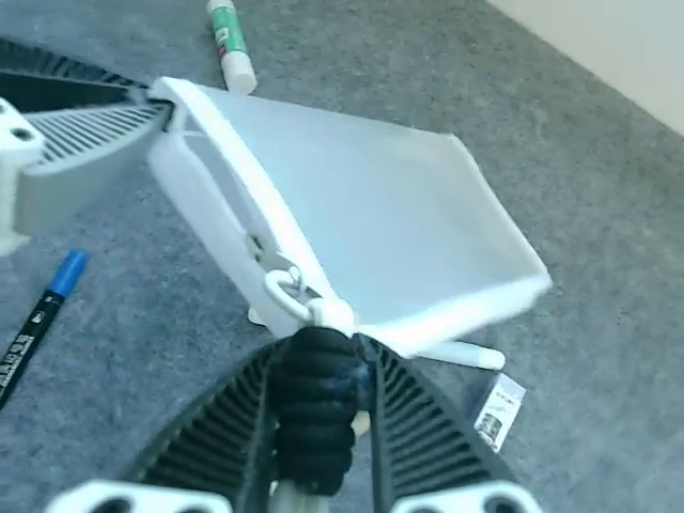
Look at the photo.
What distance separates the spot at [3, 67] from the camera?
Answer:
Somewhere near 146 mm.
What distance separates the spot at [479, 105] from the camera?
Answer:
Somewhere near 382 mm.
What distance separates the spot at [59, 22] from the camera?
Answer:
Somewhere near 339 mm.
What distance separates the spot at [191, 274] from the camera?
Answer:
Somewhere near 264 mm.
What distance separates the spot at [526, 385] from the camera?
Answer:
Somewhere near 270 mm.
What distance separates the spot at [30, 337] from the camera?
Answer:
Somewhere near 225 mm.
